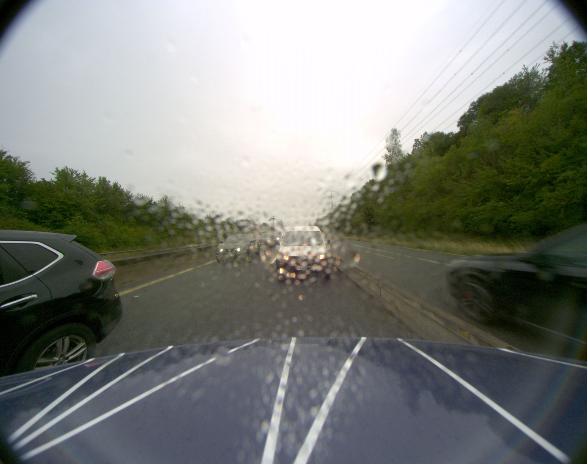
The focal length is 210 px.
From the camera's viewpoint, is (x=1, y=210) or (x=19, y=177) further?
(x=19, y=177)

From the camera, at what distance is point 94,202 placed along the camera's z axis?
34337 millimetres

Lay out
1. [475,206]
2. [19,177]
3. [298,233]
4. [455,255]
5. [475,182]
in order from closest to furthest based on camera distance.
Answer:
[298,233] < [455,255] < [475,206] < [475,182] < [19,177]

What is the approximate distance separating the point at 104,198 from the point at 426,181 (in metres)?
52.1

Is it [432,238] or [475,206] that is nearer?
[475,206]

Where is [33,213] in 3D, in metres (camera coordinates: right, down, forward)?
(-33.02, -2.68, 26.10)

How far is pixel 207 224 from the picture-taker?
257ft

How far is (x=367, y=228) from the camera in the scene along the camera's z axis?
3537 cm

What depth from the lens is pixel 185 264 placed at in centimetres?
1110

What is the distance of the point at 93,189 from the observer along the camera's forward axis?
112 ft

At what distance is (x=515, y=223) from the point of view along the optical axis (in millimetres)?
12023

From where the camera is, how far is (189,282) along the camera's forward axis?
7412mm

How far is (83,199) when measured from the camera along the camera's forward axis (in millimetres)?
30895

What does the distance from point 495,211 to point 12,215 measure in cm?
4606

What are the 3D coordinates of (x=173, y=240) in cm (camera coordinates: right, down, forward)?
(-2919, 158, 4949)

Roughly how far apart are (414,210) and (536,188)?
10.3 m

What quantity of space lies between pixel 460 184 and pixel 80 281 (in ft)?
74.0

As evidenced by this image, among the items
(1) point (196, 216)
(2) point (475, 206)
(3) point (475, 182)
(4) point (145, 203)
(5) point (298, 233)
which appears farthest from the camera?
(1) point (196, 216)

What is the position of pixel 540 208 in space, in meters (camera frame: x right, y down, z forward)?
(12.01, -1.28, 10.08)

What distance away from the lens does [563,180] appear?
28.8ft

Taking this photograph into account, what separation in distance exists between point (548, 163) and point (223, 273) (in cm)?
1679

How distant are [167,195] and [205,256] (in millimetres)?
49340

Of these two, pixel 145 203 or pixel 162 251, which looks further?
pixel 145 203
